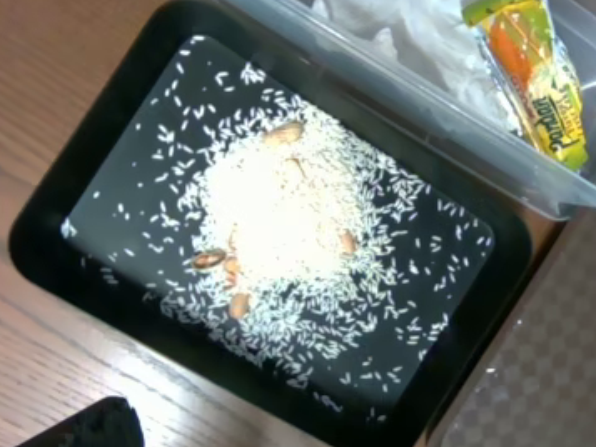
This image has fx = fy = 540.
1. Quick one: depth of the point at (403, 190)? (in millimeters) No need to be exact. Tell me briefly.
It's roughly 365 mm from the lens.
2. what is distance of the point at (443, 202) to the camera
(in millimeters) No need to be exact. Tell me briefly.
The point at (443, 202) sits about 366 mm away.
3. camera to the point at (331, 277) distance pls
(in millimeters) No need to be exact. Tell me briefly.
The camera is 366 mm from the point at (331, 277).
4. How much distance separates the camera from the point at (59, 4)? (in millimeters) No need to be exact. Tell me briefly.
The point at (59, 4) sits about 357 mm away.
